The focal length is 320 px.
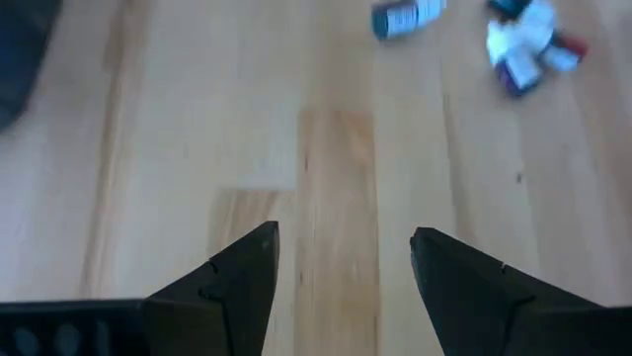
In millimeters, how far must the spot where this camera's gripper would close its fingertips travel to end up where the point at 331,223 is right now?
58

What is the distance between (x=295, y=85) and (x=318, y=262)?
10.0cm

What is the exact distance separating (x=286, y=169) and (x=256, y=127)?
1.17 inches

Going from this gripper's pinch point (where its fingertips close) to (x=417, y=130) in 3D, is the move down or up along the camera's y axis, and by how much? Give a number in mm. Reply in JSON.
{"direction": "up", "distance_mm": 49}

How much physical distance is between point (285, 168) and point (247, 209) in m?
0.03

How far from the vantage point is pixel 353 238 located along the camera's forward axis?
16.7 cm

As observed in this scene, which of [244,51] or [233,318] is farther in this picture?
[244,51]

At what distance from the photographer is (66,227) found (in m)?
0.15

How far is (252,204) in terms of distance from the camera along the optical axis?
0.17 m

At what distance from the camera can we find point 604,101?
205mm

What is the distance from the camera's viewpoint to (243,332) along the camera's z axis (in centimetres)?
7.0

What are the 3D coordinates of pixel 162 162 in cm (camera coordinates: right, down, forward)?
(-8.2, -1.0, 16.7)

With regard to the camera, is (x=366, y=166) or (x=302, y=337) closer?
(x=302, y=337)

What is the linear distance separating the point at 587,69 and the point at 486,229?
13.6 cm

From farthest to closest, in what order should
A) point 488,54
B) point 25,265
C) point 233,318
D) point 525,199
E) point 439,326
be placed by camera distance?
point 488,54 > point 525,199 > point 25,265 > point 439,326 > point 233,318

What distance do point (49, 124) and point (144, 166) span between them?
2.18 inches

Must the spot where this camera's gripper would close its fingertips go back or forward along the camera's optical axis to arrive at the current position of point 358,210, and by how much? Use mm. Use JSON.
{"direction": "forward", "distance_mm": 62}

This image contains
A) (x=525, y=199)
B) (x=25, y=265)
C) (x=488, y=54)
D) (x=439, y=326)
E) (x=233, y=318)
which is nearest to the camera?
(x=233, y=318)

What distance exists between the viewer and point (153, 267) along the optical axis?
154mm

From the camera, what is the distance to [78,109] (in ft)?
0.56

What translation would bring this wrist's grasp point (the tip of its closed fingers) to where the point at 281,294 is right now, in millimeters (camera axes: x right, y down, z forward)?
(-28, 36, 47)

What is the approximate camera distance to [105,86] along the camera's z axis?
0.17 meters

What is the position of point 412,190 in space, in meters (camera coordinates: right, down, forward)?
(0.052, 0.005, 0.177)

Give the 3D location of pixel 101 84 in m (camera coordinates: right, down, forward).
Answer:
(-0.120, -0.053, 0.174)

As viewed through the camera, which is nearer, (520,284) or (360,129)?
(520,284)

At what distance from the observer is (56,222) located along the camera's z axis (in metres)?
0.15

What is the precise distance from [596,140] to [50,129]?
31.5 cm
